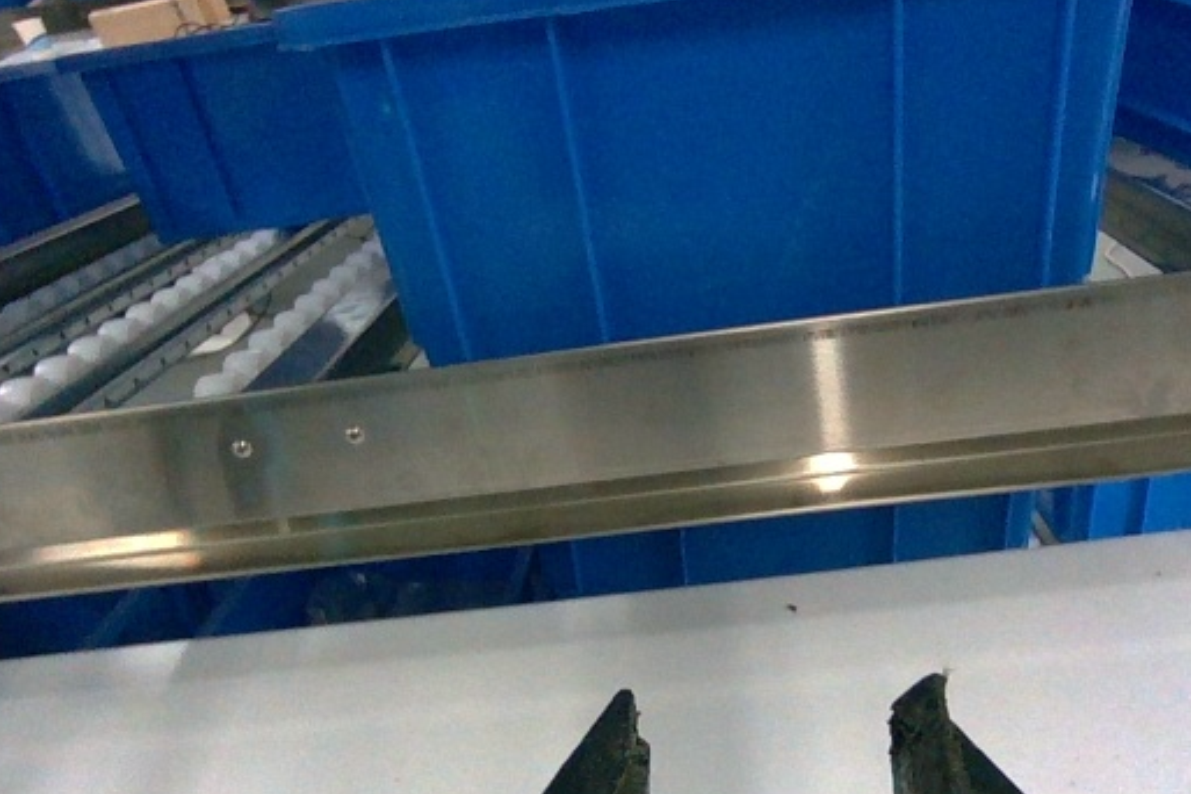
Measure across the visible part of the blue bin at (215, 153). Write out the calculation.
Actual size ≈ 16.9 cm
Edge pixels: (195, 36), (229, 230)
Size in the image = √((229 − 195)² + (230 − 36)²) = 197 px
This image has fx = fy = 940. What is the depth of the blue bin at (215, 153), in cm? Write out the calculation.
Depth = focal length × actual size ÷ size in the image = 940 × 16.9 ÷ 197 = 80.6 cm
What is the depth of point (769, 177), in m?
0.39
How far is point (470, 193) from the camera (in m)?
0.40
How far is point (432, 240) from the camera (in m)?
0.41
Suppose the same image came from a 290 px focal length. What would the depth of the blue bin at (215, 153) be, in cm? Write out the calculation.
Depth = focal length × actual size ÷ size in the image = 290 × 16.9 ÷ 197 = 24.9 cm
